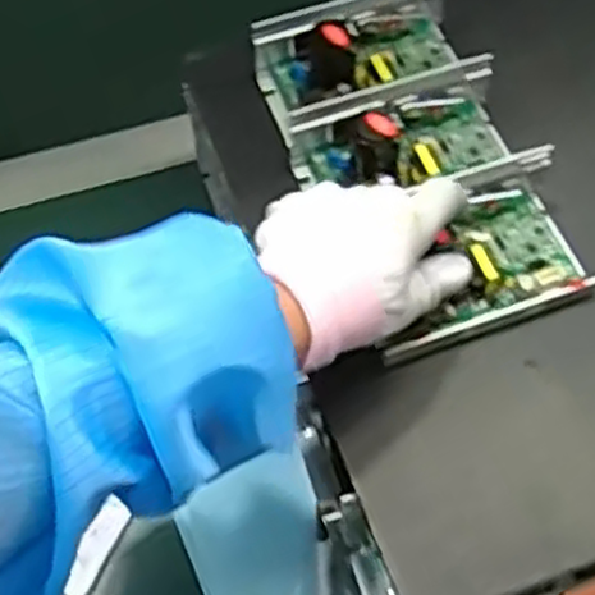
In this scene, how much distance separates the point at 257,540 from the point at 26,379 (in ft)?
0.89

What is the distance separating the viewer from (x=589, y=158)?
58.8 centimetres

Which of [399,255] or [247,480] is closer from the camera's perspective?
[399,255]

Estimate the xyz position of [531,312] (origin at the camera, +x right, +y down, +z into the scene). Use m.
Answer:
(0.128, 0.008, 0.514)

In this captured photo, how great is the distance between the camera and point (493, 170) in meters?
0.52

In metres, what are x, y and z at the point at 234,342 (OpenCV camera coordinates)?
(-0.023, 0.017, 0.356)

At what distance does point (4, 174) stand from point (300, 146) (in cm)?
30.8

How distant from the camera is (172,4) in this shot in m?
0.98

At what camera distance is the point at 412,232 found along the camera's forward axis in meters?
0.45

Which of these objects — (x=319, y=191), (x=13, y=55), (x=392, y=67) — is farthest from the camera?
(x=13, y=55)

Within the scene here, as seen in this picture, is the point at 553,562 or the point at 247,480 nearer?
the point at 553,562

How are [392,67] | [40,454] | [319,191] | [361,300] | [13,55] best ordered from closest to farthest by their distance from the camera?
[40,454] < [361,300] < [319,191] < [392,67] < [13,55]

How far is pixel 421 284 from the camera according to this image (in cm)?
46.2

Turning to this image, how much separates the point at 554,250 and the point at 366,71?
0.17 meters

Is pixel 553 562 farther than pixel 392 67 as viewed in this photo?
No

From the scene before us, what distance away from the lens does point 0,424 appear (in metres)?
0.34

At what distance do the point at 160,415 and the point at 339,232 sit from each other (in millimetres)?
140

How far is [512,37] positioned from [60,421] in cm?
42.0

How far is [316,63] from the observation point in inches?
23.10

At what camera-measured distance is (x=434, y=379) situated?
1.654ft

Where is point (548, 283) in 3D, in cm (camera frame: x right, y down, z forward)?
(13.7, -0.8, 51.4)

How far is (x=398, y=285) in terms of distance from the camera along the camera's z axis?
1.430 ft

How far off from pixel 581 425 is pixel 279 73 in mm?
291
